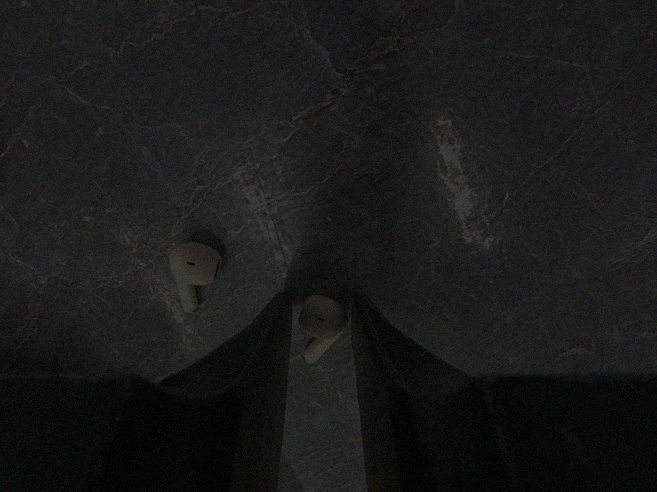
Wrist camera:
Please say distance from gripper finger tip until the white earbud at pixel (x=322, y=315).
Distance from the claw tips to the white earbud at pixel (x=322, y=315) is estimated at 0.5 centimetres.
